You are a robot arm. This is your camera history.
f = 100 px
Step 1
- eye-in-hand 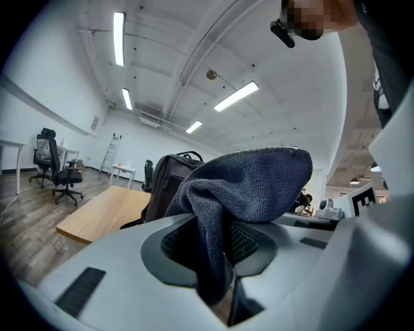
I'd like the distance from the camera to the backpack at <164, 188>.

approx. 0.34 m

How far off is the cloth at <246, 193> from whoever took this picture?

approx. 0.08 m

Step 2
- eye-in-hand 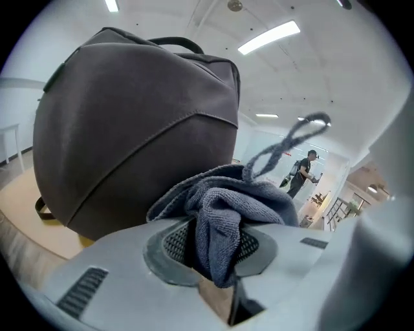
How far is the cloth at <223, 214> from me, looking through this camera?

approx. 0.07 m

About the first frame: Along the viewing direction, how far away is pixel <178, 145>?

approx. 4.87 m

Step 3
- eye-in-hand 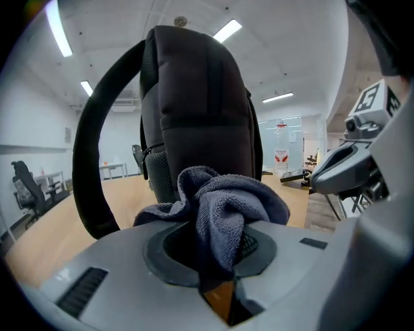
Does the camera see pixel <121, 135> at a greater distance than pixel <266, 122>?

no

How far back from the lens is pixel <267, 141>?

approx. 4.38 m

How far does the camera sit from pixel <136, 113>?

approx. 3.34 m

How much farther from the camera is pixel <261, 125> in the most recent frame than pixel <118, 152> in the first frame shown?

1.00 m

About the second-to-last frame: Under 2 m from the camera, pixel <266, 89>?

no

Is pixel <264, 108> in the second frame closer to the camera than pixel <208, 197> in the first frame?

no

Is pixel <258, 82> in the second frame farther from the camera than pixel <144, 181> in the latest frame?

yes

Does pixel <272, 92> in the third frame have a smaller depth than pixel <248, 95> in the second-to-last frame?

yes

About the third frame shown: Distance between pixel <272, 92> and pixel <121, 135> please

approx. 6.75 m

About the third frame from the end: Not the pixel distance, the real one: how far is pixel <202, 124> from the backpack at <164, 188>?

approx. 4.98 m

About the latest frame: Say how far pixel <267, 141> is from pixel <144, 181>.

approx. 5.31 m

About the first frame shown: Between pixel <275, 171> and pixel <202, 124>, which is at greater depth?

pixel <202, 124>

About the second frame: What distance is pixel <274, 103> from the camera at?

approx. 3.68 m

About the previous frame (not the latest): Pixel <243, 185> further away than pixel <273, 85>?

no

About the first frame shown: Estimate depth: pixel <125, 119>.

approx. 3.58 m

